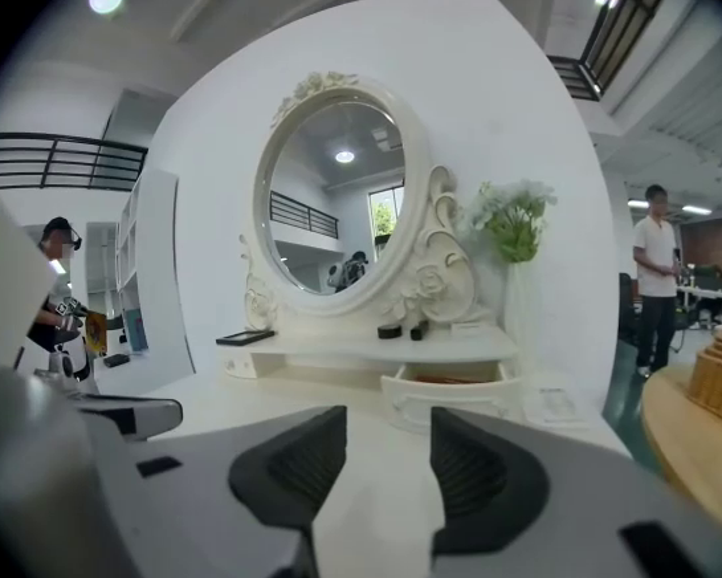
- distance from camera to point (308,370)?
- Approx. 49.5 centimetres
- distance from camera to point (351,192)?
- Approx. 46.3 centimetres
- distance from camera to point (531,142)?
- Approx. 28.6 centimetres
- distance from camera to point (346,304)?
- Approx. 44.6 centimetres
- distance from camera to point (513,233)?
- Approx. 27.6 centimetres
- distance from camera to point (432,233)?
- Approx. 36.1 centimetres
